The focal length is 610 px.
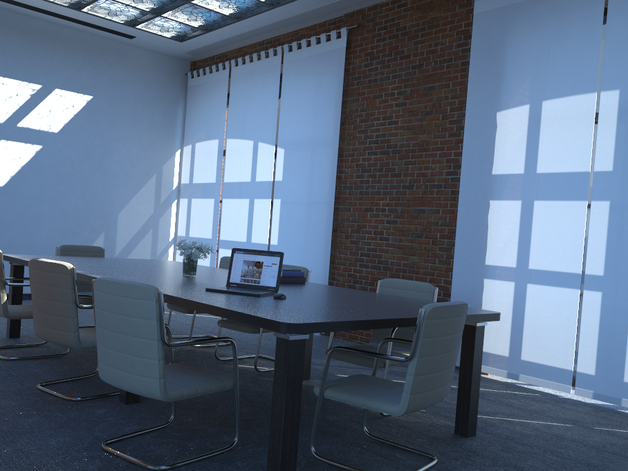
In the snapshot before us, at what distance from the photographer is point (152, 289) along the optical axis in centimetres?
291

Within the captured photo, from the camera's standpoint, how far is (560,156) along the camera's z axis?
5385 millimetres

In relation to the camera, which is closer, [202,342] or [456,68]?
[202,342]

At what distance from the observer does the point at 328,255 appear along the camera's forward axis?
7.54 metres

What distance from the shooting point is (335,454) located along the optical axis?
3.39 m

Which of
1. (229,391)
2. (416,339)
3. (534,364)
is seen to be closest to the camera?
(416,339)

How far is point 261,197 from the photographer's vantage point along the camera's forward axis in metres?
8.63

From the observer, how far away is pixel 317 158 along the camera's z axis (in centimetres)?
779

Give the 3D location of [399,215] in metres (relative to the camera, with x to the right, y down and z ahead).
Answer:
(0.95, -0.22, 6.83)

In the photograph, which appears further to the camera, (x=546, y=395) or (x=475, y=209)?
(x=475, y=209)

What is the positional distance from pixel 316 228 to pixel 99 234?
12.5 feet

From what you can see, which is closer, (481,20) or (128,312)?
(128,312)

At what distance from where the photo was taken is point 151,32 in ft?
29.8

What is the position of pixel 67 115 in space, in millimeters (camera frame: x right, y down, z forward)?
(-3629, -1759, 9151)

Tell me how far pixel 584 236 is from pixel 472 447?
2.90 m

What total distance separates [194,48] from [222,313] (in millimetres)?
7444

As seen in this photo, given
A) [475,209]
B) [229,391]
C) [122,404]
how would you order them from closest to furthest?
1. [122,404]
2. [229,391]
3. [475,209]

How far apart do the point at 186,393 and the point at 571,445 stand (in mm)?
2487

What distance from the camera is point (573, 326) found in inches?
205

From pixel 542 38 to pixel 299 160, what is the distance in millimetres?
3452

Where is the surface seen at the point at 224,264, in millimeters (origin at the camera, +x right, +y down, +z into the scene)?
(-996, 324, 6834)

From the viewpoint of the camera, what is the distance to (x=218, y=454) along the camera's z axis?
3.25 meters

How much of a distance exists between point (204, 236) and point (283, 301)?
247 inches
